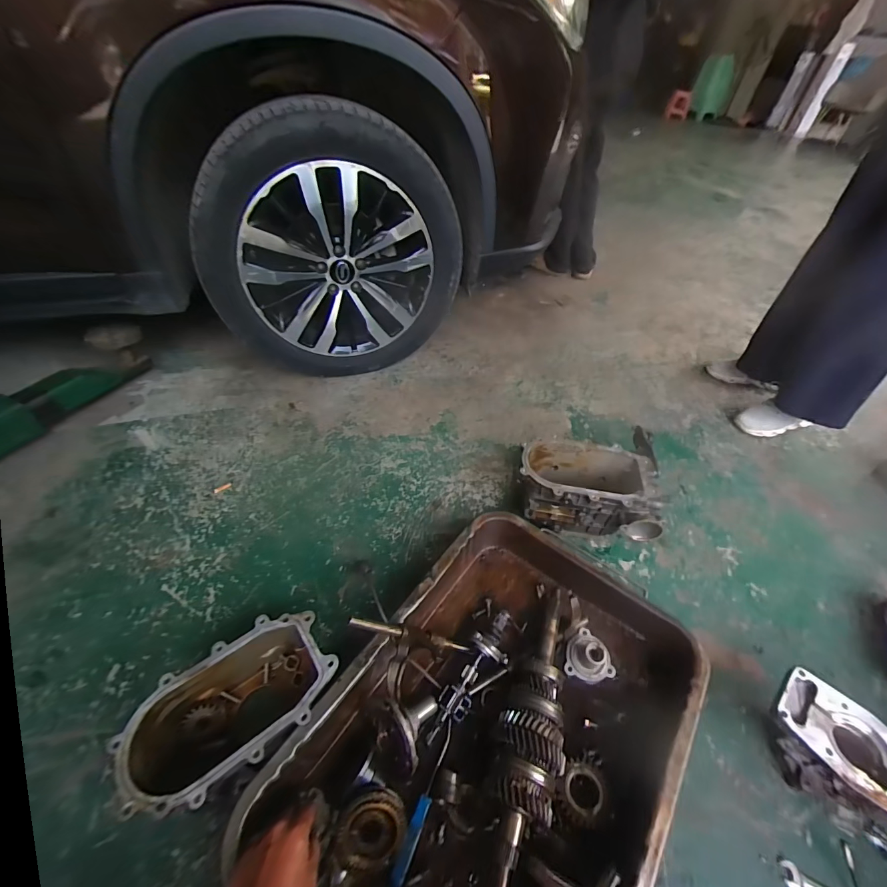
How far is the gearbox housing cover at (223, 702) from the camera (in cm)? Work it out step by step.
Endpoints: (120, 813), (335, 655)
Actual size ≈ 39.6 cm
Size in the image = √((335 - 120)² + (813 - 655)²) = 267 px
Focal length ≈ 390 px
Depth = focal length × actual size / size in the image = 390 × 39.6 / 267 = 57.8 cm
